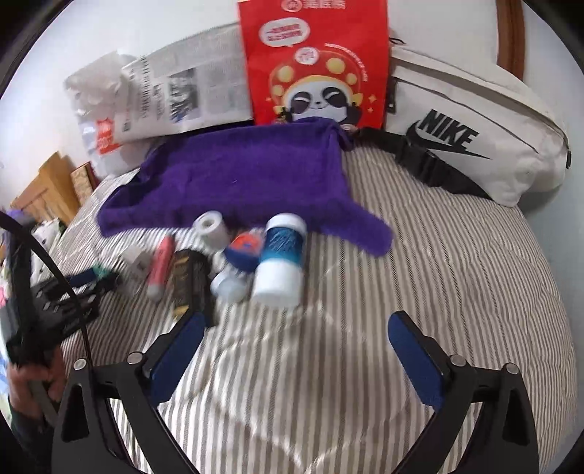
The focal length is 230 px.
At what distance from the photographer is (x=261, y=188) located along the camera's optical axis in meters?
0.27

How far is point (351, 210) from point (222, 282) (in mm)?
127

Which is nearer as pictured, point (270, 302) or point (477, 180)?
point (270, 302)

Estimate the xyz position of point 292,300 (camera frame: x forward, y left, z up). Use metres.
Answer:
(0.166, 0.003, -0.039)

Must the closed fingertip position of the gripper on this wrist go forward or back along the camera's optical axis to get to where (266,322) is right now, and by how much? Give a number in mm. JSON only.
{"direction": "forward", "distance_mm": 43}

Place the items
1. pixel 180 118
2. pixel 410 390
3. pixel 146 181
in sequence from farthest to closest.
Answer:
pixel 180 118 > pixel 146 181 > pixel 410 390

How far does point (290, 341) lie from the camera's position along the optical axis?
0.531ft

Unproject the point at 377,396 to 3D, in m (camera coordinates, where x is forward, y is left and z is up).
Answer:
(0.128, -0.057, -0.105)

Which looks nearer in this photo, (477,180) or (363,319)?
(363,319)

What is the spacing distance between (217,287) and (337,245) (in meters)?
0.12

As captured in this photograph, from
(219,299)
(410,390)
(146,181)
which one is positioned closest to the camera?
(410,390)

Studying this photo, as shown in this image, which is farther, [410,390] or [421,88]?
[421,88]

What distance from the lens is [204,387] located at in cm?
13.9

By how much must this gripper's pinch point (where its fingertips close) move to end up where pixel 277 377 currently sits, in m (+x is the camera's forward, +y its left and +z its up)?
(0.015, 0.015, -0.057)

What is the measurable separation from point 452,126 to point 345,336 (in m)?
0.31

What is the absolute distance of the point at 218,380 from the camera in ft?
0.47

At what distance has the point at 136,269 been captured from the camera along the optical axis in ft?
0.65

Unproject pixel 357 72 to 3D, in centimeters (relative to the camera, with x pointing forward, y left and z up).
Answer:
(25.8, -9.4, 27.2)

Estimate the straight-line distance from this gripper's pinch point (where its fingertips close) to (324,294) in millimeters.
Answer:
59

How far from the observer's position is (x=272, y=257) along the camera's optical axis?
174 mm

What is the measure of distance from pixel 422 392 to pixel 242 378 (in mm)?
126

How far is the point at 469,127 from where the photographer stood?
0.679 feet

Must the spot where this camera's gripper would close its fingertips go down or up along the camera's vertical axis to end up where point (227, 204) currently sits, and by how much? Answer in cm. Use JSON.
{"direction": "up", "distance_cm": 8.1}

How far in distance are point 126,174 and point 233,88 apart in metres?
0.31

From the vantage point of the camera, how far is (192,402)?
0.428 ft

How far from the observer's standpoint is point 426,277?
0.602ft

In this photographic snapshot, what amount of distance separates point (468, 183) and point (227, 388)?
373mm
